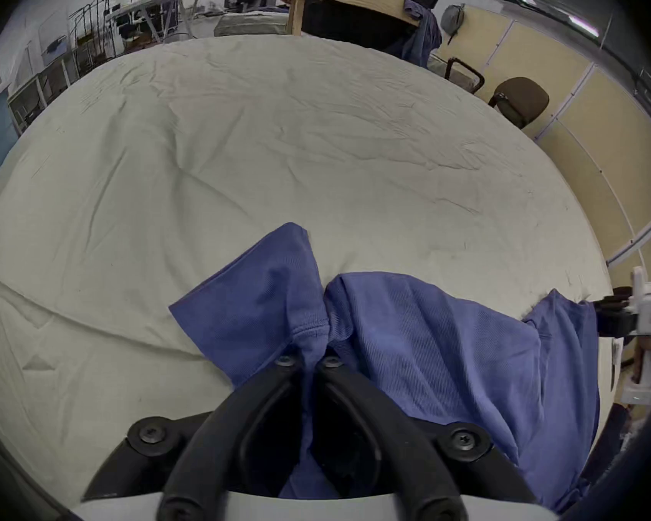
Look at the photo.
[request] Which of these two is further from the camera: the spot at 456,83, the spot at 501,184?
[reply] spot at 456,83
[request] Which of these two is further from the camera: the spot at 418,144, the spot at 427,113?
[reply] spot at 427,113
[request] Which of these two is further from the camera: the spot at 378,179, the spot at 261,67?
[reply] spot at 261,67
[request] Distance of the spot at 212,74 from the lens, in cm? Leave out the unit.
[reply] 19.1
[request] Tell me the distance between the spot at 456,83 and the spot at 378,179. Report lengths in cm. Leave out the unit.
[reply] 166.1
